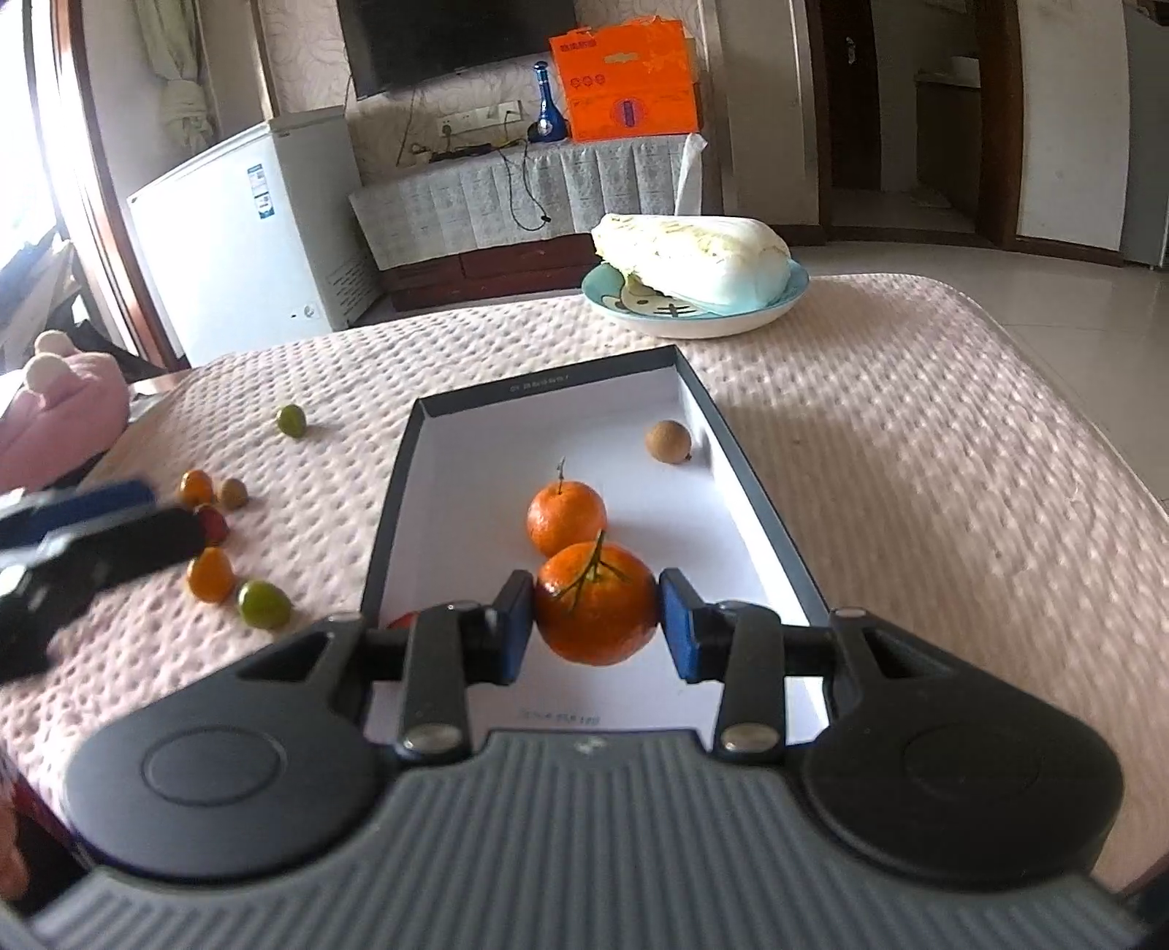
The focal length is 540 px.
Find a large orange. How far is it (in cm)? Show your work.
Pixel: (566, 512)
Endpoints: (537, 548), (590, 487)
Size in pixels = sqrt((590 - 537)**2 + (548 - 487)**2) = 81 px
Actual size ~ 3.8 cm
Distance = focal length * actual size / size in pixels = 540 * 3.8 / 81 = 25.3 cm
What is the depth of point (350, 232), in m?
1.824
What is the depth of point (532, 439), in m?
0.344
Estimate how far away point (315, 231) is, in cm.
161.3
